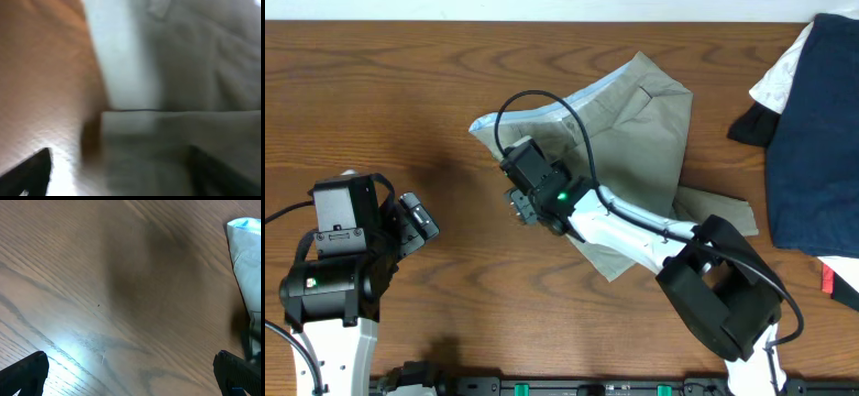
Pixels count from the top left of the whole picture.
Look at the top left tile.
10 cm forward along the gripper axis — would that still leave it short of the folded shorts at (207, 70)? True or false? false
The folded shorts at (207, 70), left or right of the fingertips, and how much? right by 7.1 cm
